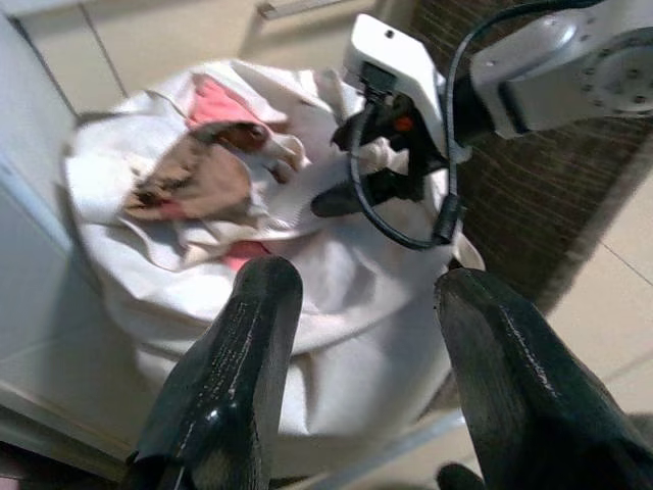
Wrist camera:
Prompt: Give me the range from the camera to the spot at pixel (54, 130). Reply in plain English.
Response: Approximately 0.364 meters.

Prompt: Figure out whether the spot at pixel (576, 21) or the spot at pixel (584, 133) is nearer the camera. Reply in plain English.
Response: The spot at pixel (576, 21) is closest.

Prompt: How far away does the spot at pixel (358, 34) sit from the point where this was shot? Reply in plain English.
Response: About 0.229 meters from the camera.

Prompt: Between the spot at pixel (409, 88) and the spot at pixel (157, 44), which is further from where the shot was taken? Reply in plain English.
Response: The spot at pixel (157, 44) is further away.

